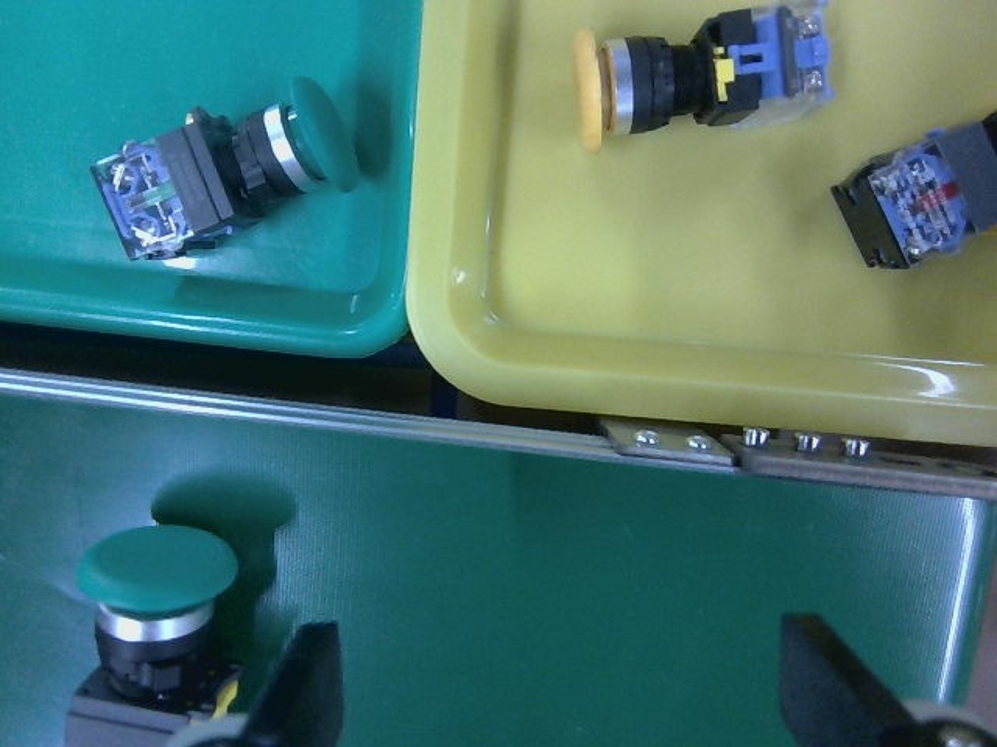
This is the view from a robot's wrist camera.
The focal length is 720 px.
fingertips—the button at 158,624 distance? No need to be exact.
I'd put it at 109 mm.

